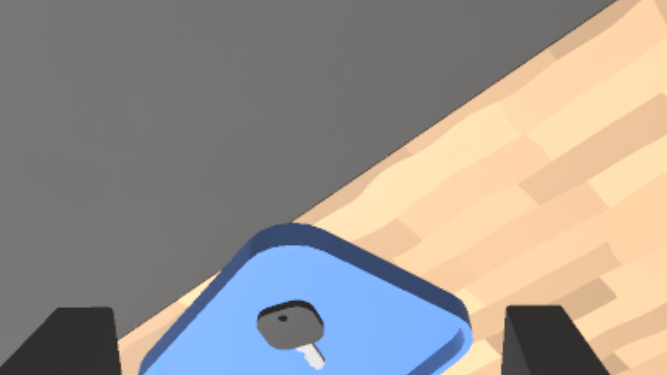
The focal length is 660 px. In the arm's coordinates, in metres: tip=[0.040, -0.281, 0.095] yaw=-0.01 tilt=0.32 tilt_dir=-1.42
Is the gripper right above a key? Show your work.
Key: pixel (294, 329)
Where the gripper would land: (312, 35)
Offset right in the picture: about -0.014 m
Offset up in the picture: about -0.133 m
Picture right, in the arm's axes = (cos(yaw), sin(yaw)) = (cos(-0.01), sin(-0.01)) = (1.000, -0.010)
Picture up, in the arm's axes = (-sin(yaw), cos(yaw)) = (0.010, 1.000)
Move = offset right * picture right + offset up * picture up = -0.014 * (1.000, -0.010) + (-0.133) * (0.010, 1.000) = (-0.015, -0.133) m
New position = tip + move = (0.040, -0.281) + (-0.015, -0.133) = (0.025, -0.414) m
Length of the move = sqrt((-0.015)^2 + (-0.133)^2) = 0.134 m
Lined up (within 0.02 m)? 0.134 >= 0.02, so no
